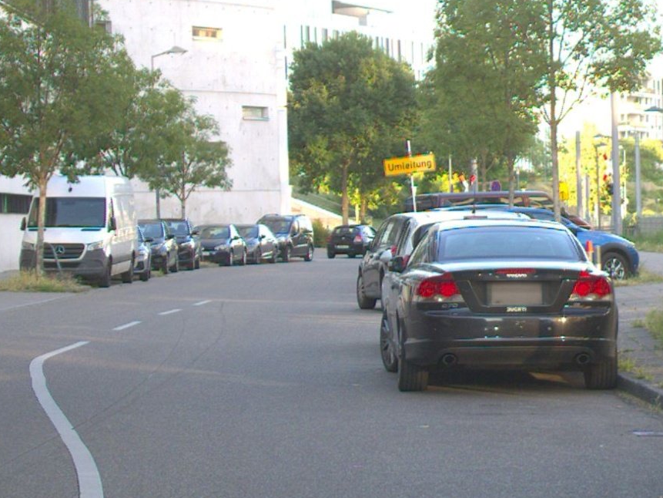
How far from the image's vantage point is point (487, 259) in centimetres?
2113

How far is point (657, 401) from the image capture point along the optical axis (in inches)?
795

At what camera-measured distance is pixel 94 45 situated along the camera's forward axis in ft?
183

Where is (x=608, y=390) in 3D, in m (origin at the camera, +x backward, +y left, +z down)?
(-21.47, -2.26, 1.15)

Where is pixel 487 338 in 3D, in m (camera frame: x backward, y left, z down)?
(-20.68, -1.22, 0.69)

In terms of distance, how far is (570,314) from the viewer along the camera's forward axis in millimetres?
20769

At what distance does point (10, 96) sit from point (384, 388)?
34999mm

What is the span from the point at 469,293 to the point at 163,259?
4614 cm

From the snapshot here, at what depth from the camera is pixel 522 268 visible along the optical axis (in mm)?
20916

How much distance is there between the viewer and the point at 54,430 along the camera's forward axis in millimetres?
18181

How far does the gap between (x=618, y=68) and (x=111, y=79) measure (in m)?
15.8

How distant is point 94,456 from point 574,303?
18.4 feet

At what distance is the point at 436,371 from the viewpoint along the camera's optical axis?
21.5 metres

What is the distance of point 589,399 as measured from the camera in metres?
20.7

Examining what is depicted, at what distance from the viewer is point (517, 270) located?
20762 millimetres

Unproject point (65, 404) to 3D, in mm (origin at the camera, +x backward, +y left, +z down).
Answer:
(-20429, 2047, 1188)
